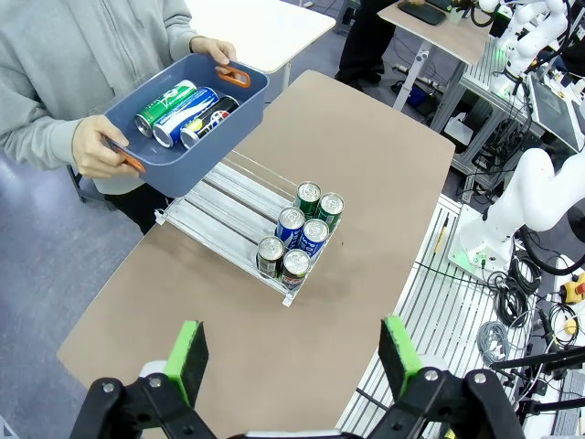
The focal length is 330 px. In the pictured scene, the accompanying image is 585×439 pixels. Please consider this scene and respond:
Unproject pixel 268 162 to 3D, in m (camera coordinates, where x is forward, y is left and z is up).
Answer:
(0.882, 0.072, 0.161)

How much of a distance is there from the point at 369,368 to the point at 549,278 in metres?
0.852

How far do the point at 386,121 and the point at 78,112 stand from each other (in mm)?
901

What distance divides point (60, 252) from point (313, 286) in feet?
5.197

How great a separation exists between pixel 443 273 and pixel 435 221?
0.182m

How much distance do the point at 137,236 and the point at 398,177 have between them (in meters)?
1.393

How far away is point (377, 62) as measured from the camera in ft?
8.479

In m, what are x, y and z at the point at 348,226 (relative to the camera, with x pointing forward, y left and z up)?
(0.822, -0.136, -0.012)

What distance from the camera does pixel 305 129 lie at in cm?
96.1

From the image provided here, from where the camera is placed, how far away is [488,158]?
200.3 centimetres

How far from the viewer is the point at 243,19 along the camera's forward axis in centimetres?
126.5

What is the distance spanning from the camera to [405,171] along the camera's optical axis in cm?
93.7

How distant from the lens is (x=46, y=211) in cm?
163.1

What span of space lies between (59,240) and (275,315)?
5.208ft

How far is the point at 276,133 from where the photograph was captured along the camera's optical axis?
0.938m

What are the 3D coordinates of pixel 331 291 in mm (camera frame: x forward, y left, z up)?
(737, -84, -159)

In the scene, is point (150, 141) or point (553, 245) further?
point (553, 245)

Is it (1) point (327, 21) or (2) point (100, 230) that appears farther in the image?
(2) point (100, 230)

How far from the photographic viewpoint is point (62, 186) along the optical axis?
68.16 inches

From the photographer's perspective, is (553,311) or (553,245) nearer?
(553,311)

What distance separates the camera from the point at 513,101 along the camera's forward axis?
59.77 inches

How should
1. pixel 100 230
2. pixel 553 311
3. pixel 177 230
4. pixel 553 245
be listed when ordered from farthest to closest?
pixel 553 245, pixel 100 230, pixel 553 311, pixel 177 230

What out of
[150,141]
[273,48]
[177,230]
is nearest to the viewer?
[150,141]
